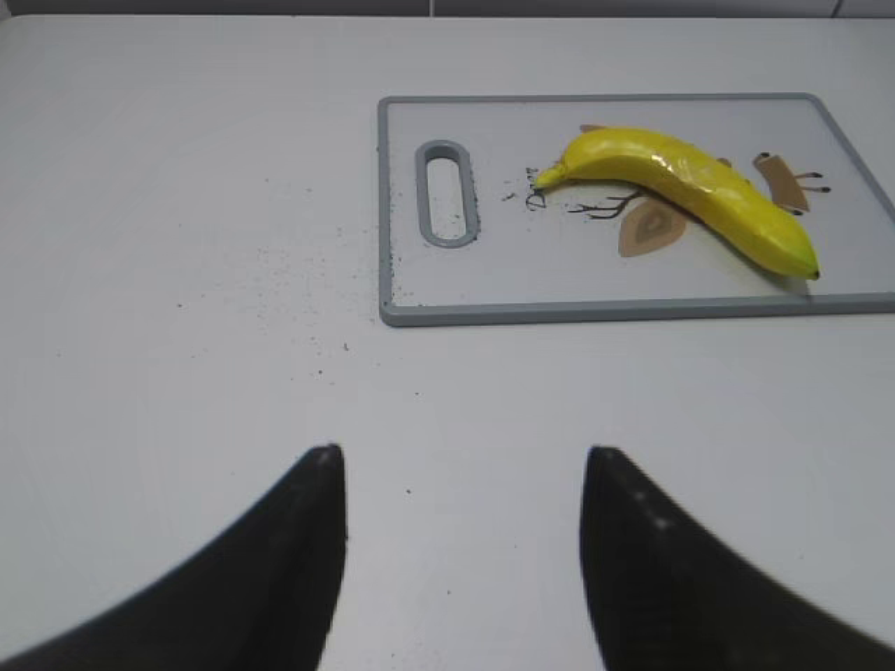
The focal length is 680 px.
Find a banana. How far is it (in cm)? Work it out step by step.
Position in the image: (657, 161)
Edge pixels: (567, 149), (806, 234)
Span in pixels = √((806 - 567)² + (234 - 149)²) = 254 px
True span ≈ 16.3 cm
Depth = focal length · true span / span in pixels = 680 · 16.3 / 254 = 43.6 cm
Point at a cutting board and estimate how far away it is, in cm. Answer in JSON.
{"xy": [585, 252], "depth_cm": 45.9}
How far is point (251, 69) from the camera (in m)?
0.60
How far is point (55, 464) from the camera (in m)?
0.37
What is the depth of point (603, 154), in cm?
47.8
